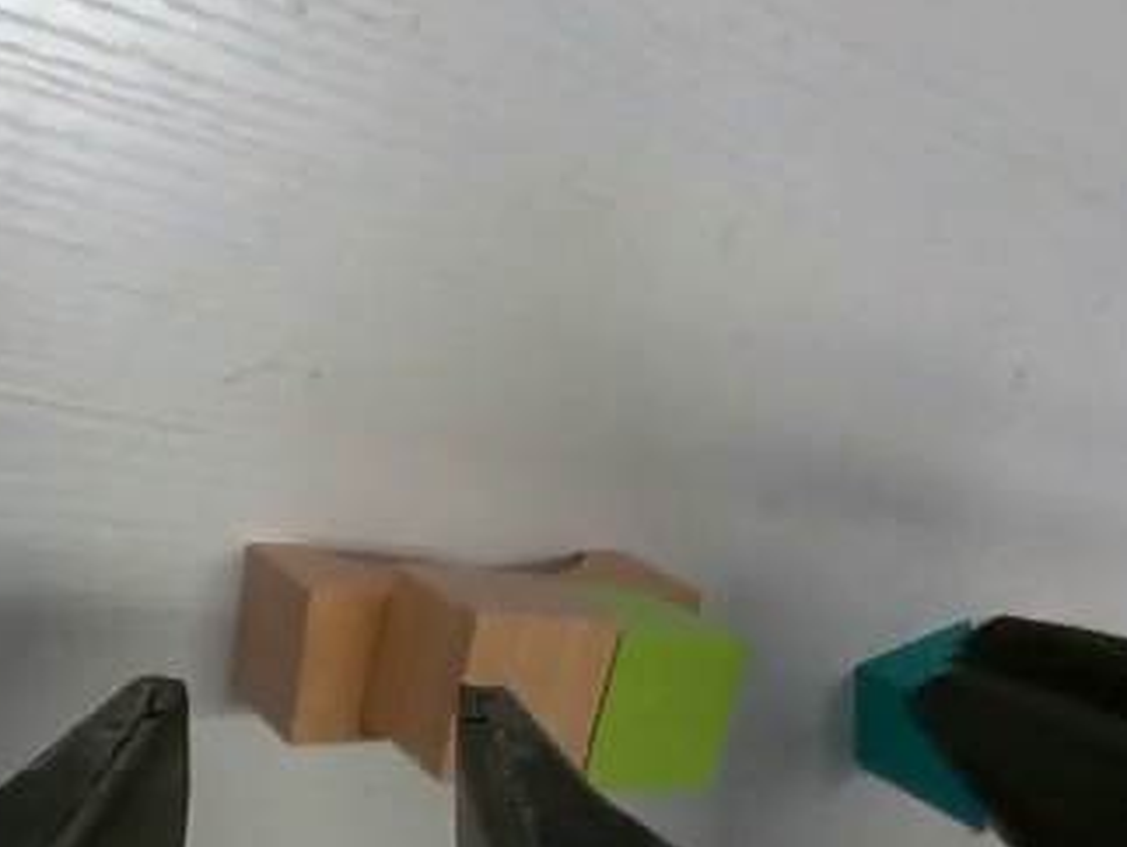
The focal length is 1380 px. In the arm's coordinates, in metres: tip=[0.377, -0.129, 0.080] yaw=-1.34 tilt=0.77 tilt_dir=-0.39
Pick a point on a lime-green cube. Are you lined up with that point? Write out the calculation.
Lime-green cube: pixel (677, 677)
Spot straight below the gripper: (113, 558)
Offset right in the image ≈ 0.066 m
Offset up in the image ≈ -0.015 m
Image right, in the arm's axes = (cos(yaw), sin(yaw)) = (cos(-1.34), sin(-1.34)) = (0.229, -0.973)
Image up, in the arm's axes = (-sin(yaw), cos(yaw)) = (0.973, 0.229)
Move = offset right * image right + offset up * image up = 0.066 * (0.229, -0.973) + (-0.015) * (0.973, 0.229) = (0.001, -0.068) m
Goal = tip + move = (0.377, -0.129) + (0.001, -0.068) = (0.378, -0.197) m
Distance to move = sqrt(0.001^2 + (-0.068)^2) = 0.068 m
Lined up (within 0.02 m)? 0.068 >= 0.02, so no
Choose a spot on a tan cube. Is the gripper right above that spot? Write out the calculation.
Tan cube: pixel (526, 635)
Spot straight below the gripper: (113, 558)
Offset right in the image ≈ 0.040 m
Offset up in the image ≈ -0.003 m
Image right, in the arm's axes = (cos(yaw), sin(yaw)) = (cos(-1.34), sin(-1.34)) = (0.229, -0.973)
Image up, in the arm's axes = (-sin(yaw), cos(yaw)) = (0.973, 0.229)
Move = offset right * image right + offset up * image up = 0.040 * (0.229, -0.973) + (-0.003) * (0.973, 0.229) = (0.006, -0.040) m
Goal = tip + move = (0.377, -0.129) + (0.006, -0.040) = (0.383, -0.169) m
Distance to move = sqrt(0.006^2 + (-0.040)^2) = 0.040 m
Lined up (within 0.02 m)? 0.040 >= 0.02, so no
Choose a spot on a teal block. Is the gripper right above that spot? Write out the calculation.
Teal block: pixel (876, 694)
Spot straight below the gripper: (113, 558)
Offset right in the image ≈ 0.160 m
Offset up in the image ≈ -0.050 m
Image right, in the arm's axes = (cos(yaw), sin(yaw)) = (cos(-1.34), sin(-1.34)) = (0.229, -0.973)
Image up, in the arm's axes = (-sin(yaw), cos(yaw)) = (0.973, 0.229)
Move = offset right * image right + offset up * image up = 0.160 * (0.229, -0.973) + (-0.050) * (0.973, 0.229) = (-0.012, -0.167) m
Goal = tip + move = (0.377, -0.129) + (-0.012, -0.167) = (0.365, -0.296) m
Distance to move = sqrt((-0.012)^2 + (-0.167)^2) = 0.167 m
Lined up (within 0.02 m)? 0.167 >= 0.02, so no
